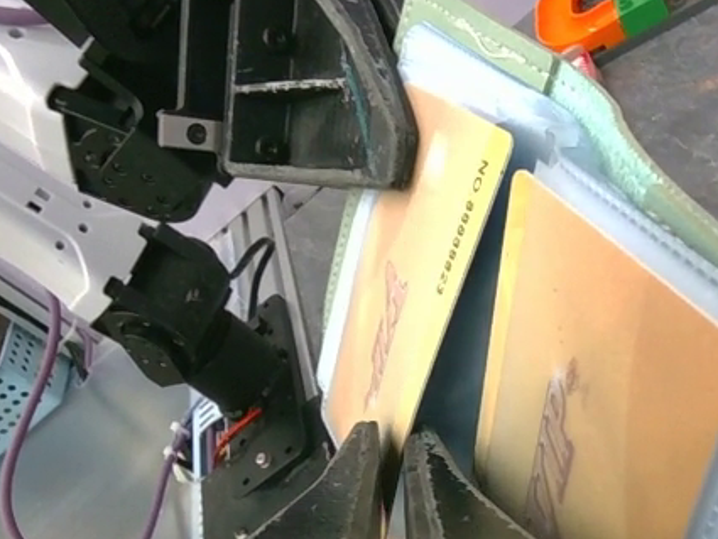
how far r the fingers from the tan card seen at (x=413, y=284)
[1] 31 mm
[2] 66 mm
1

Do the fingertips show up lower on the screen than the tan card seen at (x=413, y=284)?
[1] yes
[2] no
1

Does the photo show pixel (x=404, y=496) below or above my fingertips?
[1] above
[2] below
2

